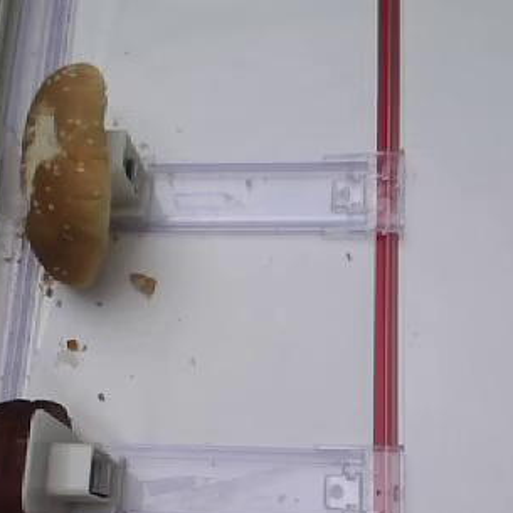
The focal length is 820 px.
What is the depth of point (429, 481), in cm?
33.5
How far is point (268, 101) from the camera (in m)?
0.392
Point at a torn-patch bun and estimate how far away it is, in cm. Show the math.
Location: (64, 157)
Endpoints: (66, 68), (66, 283)
Size in pixels = 283 - 68 = 215 px
Physical size ~ 8.4 cm
Depth = focal length * physical size / size in pixels = 820 * 8.4 / 215 = 32.0 cm
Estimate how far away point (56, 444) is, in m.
0.309
